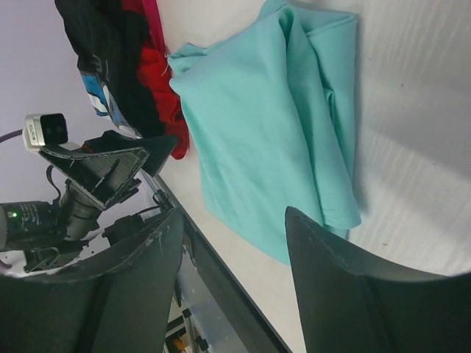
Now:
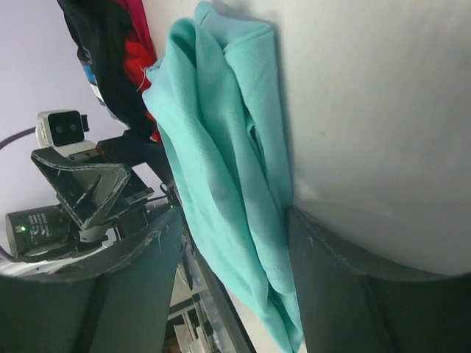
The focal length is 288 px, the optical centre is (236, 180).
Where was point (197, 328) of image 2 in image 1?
[187, 347]
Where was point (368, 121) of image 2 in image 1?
[451, 64]
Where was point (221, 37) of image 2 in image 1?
[306, 24]
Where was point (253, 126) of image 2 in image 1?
[331, 94]
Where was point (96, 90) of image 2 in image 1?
[94, 100]
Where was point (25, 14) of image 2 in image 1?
[12, 27]
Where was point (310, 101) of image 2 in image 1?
[390, 62]
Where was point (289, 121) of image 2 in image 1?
[362, 85]
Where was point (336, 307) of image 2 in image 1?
on the gripper
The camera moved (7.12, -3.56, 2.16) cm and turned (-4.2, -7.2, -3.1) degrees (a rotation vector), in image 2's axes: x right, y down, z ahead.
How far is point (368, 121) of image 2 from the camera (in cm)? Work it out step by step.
In image 1: (451, 64)
Lens distortion: small
Without the rotation = (451, 64) rotated by (4.2, 7.2, 3.1) degrees = (531, 38)
Parallax in x = 531 - 368 = 163 px
Pixels from centre = 531 - 236 = 295 px
Depth = (focal length * move right - pixels from centre * move ahead) / parallax = (288 * 7.12 - 295 * 2.16) / 163 = (2050.56 - 637.2) / 163 = 1413.36 / 163 = 8.7 cm
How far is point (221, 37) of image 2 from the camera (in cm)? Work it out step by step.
In image 1: (306, 24)
Lens distortion: small
Without the rotation = (306, 24) rotated by (4.2, 7.2, 3.1) degrees = (360, -7)
Parallax in x = 360 - 221 = 139 px
Pixels from centre = 360 - 236 = 124 px
Depth = (focal length * move right - pixels from centre * move ahead) / parallax = (288 * 7.12 - 124 * 2.16) / 139 = (2050.56 - 267.84) / 139 = 1782.72 / 139 = 12.8 cm
